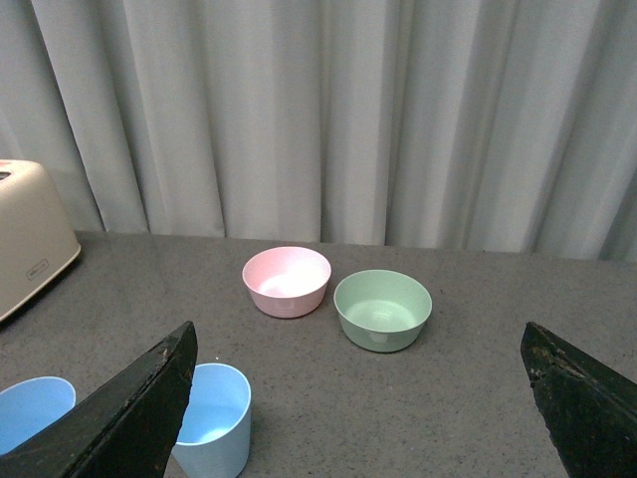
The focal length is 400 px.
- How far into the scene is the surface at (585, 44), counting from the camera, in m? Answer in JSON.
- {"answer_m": 0.501}
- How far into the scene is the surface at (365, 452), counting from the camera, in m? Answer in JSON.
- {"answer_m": 0.361}
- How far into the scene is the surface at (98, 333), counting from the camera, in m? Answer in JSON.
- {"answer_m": 0.501}
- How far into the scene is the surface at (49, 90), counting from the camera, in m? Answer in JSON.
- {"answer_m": 0.590}
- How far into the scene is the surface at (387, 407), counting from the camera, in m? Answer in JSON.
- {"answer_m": 0.402}
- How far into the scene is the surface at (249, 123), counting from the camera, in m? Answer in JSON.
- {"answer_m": 0.590}
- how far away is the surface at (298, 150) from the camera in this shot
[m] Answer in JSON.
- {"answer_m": 0.601}
